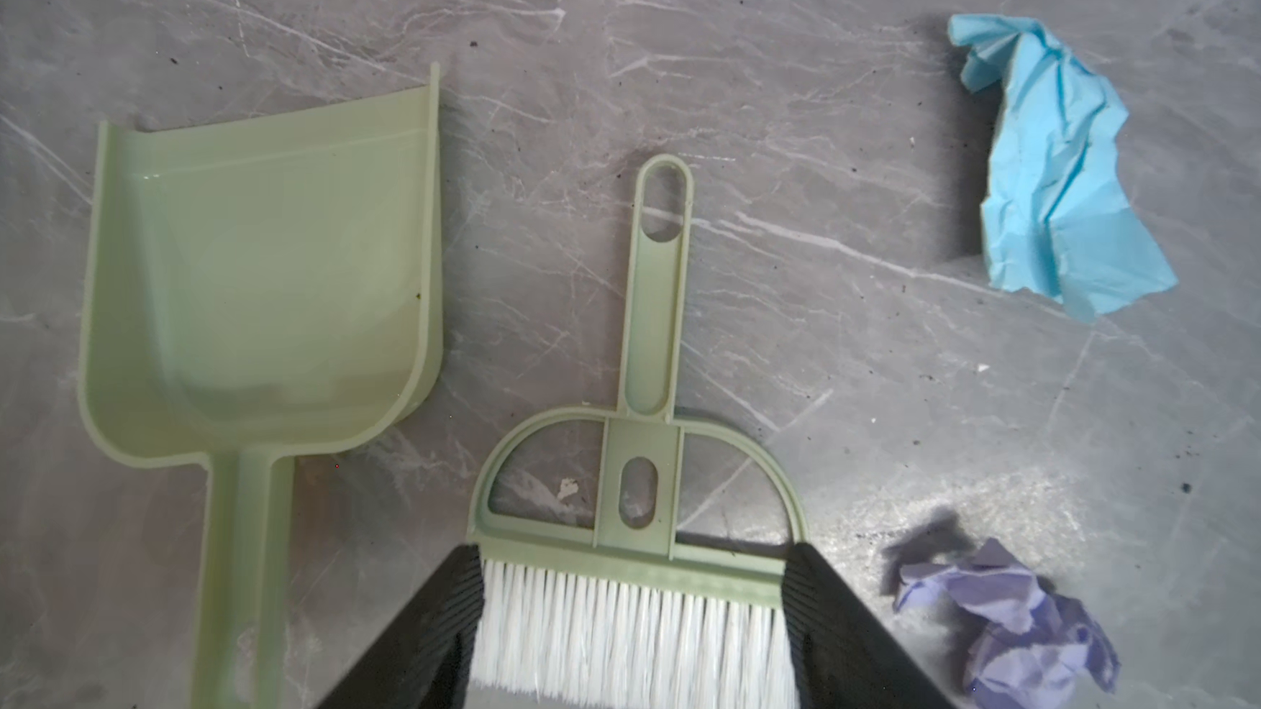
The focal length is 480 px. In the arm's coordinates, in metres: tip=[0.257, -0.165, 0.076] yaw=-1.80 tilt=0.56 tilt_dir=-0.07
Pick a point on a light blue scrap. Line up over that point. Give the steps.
Light blue scrap: at (1065, 238)
Where the gripper would land: (648, 481)
Gap right in the image: about 0.118 m
Gap up in the image: about 0.068 m
Image right, in the arm's axes = (cos(yaw), sin(yaw)) = (cos(-1.80), sin(-1.80)) = (-0.227, -0.974)
Image up, in the arm's axes = (-sin(yaw), cos(yaw)) = (0.974, -0.227)
Move = gap right * image right + gap up * image up = 0.118 * (-0.227, -0.974) + 0.068 * (0.974, -0.227) = (0.039, -0.130) m
New position = tip + move = (0.257, -0.165) + (0.039, -0.130) = (0.296, -0.295) m
Distance to move = sqrt(0.039^2 + (-0.130)^2) = 0.136 m
Lined up already (within 0.02 m)? 0.136 >= 0.02, so no
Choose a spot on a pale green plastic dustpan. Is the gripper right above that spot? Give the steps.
Pale green plastic dustpan: at (260, 328)
Where the gripper would land: (648, 481)
Gap right in the image: about -0.142 m
Gap up in the image: about 0.047 m
Image right, in the arm's axes = (cos(yaw), sin(yaw)) = (cos(-1.80), sin(-1.80)) = (-0.227, -0.974)
Image up, in the arm's axes = (-sin(yaw), cos(yaw)) = (0.974, -0.227)
Move = gap right * image right + gap up * image up = -0.142 * (-0.227, -0.974) + 0.047 * (0.974, -0.227) = (0.078, 0.128) m
New position = tip + move = (0.257, -0.165) + (0.078, 0.128) = (0.335, -0.037) m
Distance to move = sqrt(0.078^2 + 0.128^2) = 0.150 m
Lined up (within 0.02 m)? 0.150 >= 0.02, so no
